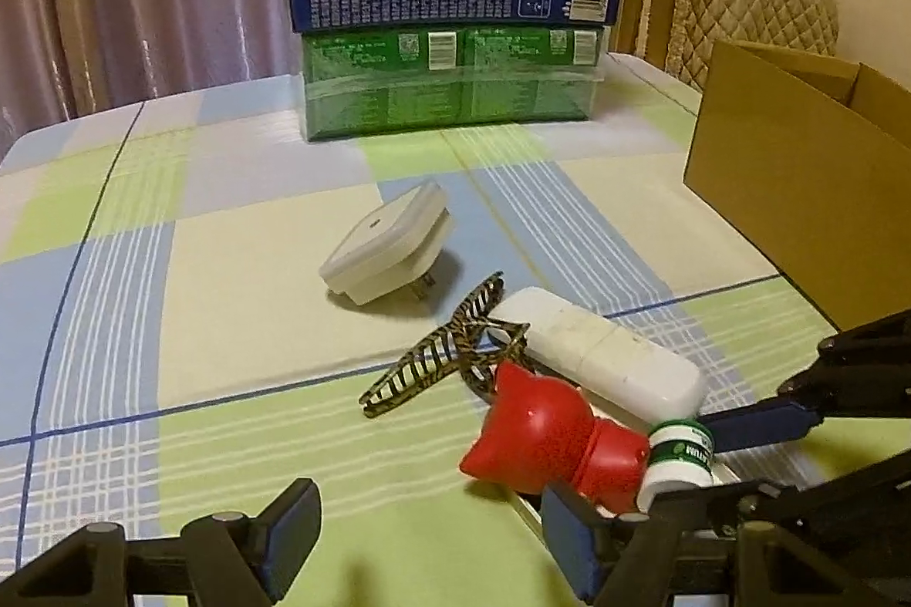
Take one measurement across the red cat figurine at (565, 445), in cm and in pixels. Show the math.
Real size ≈ 6.5 cm
Edges: (486, 417), (644, 473)
Size in the image = √((644 - 486)² + (473 - 417)²) = 168 px
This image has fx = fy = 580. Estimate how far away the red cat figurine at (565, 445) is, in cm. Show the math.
Distance from the camera = focal length · real size / size in the image = 580 · 6.5 / 168 = 22.4 cm
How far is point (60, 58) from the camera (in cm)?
102.5
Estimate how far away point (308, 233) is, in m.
0.36
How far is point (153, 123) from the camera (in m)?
0.49
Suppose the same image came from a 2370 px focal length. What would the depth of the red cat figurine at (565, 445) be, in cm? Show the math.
Distance from the camera = focal length · real size / size in the image = 2370 · 6.5 / 168 = 91.7 cm
